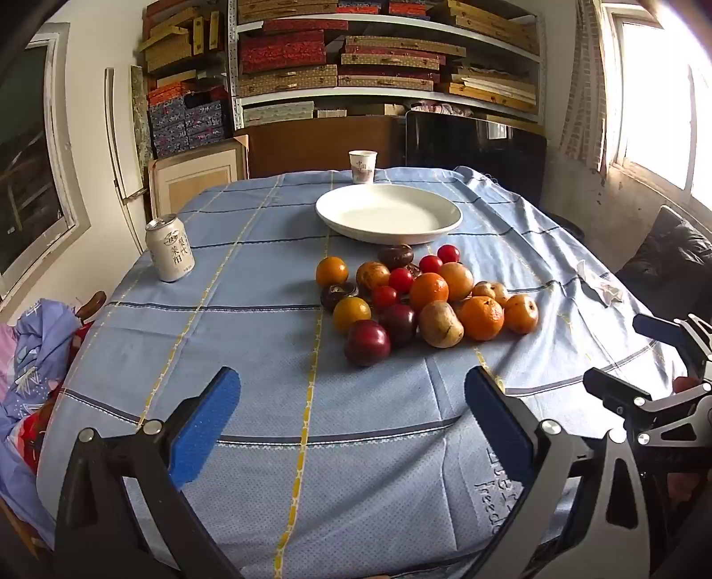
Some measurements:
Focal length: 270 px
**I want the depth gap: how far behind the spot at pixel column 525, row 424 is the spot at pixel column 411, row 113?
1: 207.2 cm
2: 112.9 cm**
2

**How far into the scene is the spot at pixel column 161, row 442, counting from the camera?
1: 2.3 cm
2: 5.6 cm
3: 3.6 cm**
2

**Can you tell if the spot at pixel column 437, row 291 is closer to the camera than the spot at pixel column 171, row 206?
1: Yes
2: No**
1

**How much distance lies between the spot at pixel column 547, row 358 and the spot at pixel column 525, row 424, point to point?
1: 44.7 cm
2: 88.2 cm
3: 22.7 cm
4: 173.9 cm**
3

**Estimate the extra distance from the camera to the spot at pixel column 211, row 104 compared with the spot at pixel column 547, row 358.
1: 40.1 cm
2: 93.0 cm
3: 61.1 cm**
2

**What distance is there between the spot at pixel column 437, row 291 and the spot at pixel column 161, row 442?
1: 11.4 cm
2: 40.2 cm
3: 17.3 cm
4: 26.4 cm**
4

